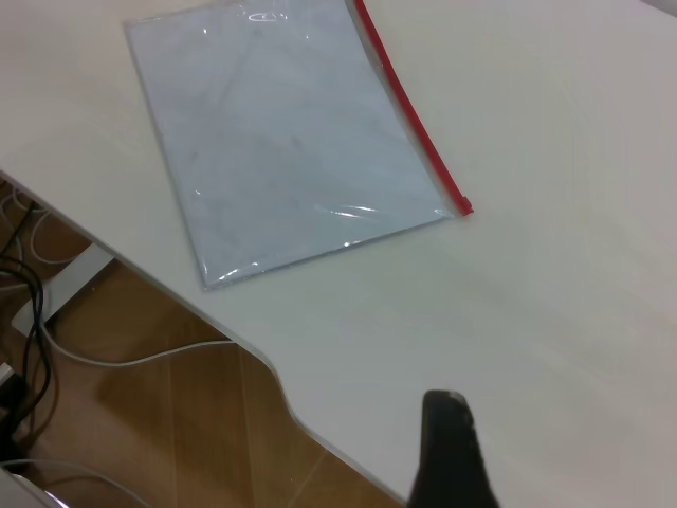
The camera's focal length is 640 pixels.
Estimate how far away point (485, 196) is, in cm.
57.2
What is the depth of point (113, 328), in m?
1.447
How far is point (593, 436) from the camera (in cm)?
47.3
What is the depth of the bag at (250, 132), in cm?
60.7
